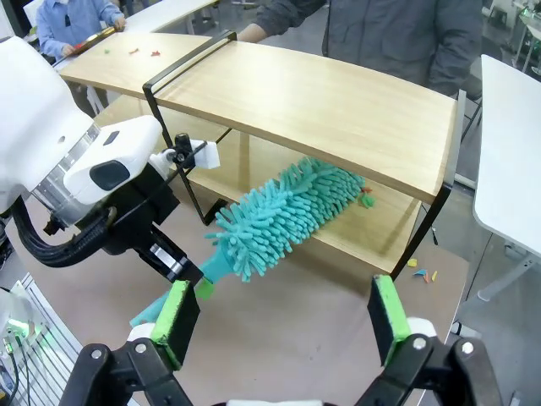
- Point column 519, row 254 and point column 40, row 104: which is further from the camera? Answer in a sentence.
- Depth comparison of point column 519, row 254 and point column 40, row 104: the farther is point column 519, row 254.
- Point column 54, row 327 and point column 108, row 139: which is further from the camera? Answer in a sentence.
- Depth comparison of point column 54, row 327 and point column 108, row 139: the farther is point column 54, row 327.
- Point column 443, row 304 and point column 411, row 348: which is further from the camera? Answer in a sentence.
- Depth comparison of point column 443, row 304 and point column 411, row 348: the farther is point column 443, row 304.
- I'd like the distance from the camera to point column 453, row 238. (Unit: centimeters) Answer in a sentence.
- From the lens, point column 453, row 238 is about 133.6 cm away.
